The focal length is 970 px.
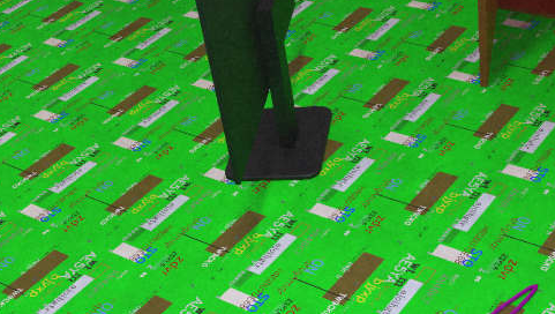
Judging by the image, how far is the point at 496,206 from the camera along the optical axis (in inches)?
59.46

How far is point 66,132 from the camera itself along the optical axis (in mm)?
1887

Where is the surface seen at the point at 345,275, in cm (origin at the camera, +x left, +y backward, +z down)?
(-10.1, -143.1, 17.6)

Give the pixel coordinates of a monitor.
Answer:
(254, 46)

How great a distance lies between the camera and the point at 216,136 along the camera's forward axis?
1795mm

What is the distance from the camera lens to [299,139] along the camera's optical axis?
1730 millimetres

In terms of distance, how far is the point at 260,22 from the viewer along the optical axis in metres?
1.57

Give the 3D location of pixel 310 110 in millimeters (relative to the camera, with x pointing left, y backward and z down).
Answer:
(-62, -1803, -87)

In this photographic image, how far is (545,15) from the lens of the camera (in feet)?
6.50

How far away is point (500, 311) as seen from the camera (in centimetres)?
132.0

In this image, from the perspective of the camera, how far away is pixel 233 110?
1410 mm
